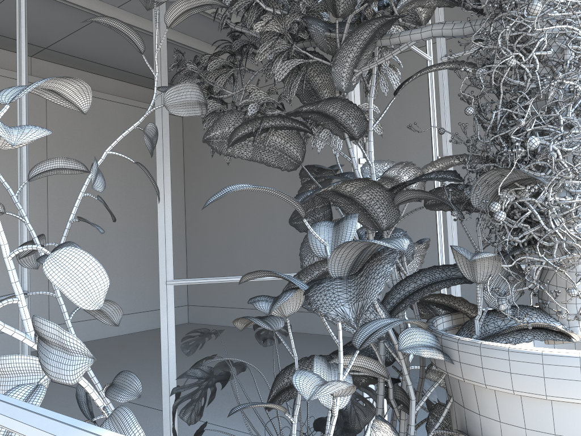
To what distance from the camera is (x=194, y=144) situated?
29.8 ft

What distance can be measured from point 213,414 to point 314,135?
3175 millimetres

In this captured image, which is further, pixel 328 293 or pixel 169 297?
pixel 169 297

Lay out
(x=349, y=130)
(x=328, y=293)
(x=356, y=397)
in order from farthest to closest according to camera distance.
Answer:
(x=356, y=397)
(x=349, y=130)
(x=328, y=293)

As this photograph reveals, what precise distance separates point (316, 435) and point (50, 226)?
5436 millimetres

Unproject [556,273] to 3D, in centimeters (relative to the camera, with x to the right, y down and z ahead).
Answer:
(47, 10, 90)

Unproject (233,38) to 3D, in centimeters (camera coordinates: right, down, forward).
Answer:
(-19, -61, 171)

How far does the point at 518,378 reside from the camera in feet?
2.67

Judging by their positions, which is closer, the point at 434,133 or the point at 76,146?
the point at 434,133

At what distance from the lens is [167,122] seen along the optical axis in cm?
192

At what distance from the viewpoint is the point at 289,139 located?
148 cm

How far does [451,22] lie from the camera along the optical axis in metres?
1.17

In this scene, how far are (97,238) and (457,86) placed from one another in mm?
5627

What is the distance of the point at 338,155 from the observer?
1.54 m

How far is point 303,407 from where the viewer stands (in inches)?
158

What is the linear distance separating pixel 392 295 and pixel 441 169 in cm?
57

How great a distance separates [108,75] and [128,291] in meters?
3.67

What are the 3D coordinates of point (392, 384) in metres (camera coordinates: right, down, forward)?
(0.24, 0.39, 1.17)

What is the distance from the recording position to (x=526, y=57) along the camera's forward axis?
3.20 feet

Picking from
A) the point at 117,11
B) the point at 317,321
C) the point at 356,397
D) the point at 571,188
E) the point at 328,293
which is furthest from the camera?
the point at 317,321

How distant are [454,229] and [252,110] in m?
1.68

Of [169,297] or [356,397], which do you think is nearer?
[356,397]

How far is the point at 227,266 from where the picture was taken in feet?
27.9
